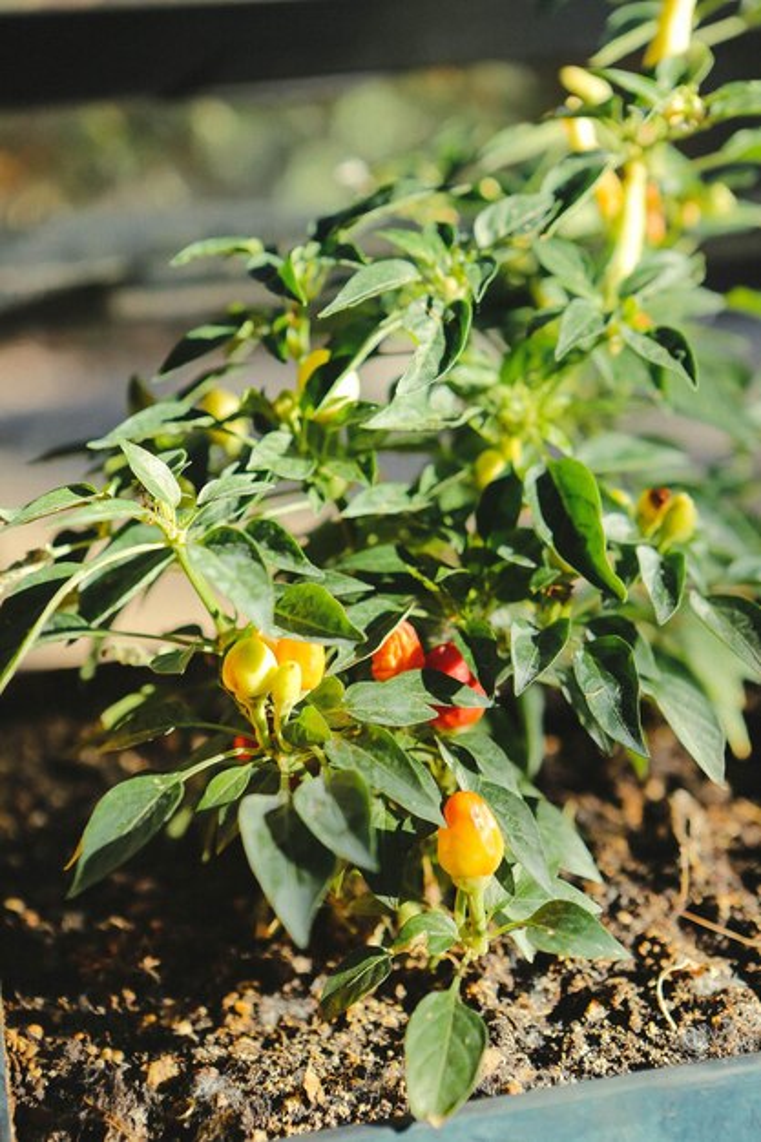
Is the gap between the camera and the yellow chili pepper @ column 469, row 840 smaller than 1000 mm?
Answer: yes
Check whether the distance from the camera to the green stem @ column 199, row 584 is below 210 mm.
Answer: no
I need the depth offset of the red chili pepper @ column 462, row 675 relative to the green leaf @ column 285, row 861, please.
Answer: 78 mm
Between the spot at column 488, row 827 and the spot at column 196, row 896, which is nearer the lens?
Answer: the spot at column 488, row 827
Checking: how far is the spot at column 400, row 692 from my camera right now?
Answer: 496 mm
